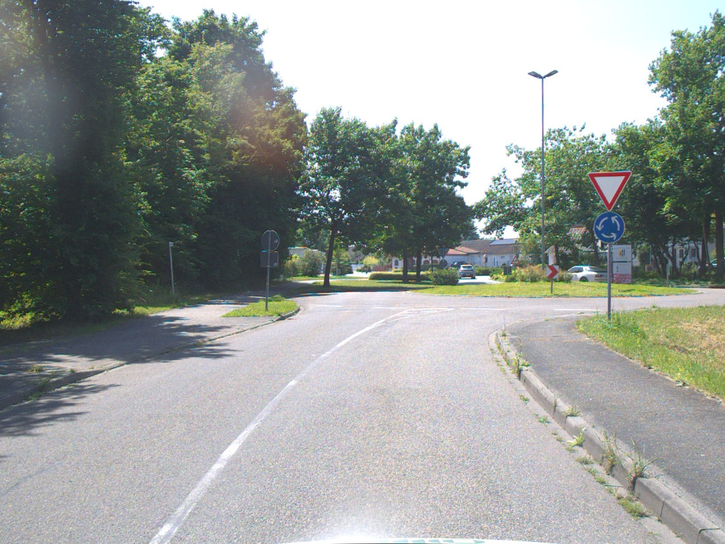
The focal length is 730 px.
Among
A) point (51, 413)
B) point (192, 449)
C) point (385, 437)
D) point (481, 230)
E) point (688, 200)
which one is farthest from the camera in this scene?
point (481, 230)

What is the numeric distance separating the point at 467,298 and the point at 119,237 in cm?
1501

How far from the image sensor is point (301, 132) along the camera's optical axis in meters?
45.4

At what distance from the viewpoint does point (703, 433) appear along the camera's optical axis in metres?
6.10

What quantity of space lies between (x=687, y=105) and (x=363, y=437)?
47118 mm

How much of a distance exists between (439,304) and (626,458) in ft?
71.8

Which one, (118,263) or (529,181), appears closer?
(118,263)

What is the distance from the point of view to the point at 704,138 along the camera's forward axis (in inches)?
1739

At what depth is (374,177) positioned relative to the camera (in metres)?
42.4

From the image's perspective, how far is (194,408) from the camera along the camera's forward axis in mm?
8171

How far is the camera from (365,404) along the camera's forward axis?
8271 mm

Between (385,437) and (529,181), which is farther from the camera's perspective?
(529,181)

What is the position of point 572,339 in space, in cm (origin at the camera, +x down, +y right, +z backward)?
(120, 392, -1352)

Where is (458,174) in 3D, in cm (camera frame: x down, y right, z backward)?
(-752, 778, -5882)

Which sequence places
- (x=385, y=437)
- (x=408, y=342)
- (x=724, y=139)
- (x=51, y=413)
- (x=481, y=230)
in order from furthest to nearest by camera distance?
(x=481, y=230), (x=724, y=139), (x=408, y=342), (x=51, y=413), (x=385, y=437)

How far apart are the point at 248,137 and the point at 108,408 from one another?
31.1m

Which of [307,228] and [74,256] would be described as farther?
[307,228]

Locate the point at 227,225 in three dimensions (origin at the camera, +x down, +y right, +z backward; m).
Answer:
(-2.15, -6.61, -36.01)

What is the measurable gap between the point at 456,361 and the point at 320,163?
3437 cm

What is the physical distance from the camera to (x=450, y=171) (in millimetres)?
57517

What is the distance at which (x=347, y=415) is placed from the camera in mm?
7565

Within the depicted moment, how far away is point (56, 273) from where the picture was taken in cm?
1990

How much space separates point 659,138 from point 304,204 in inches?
1030
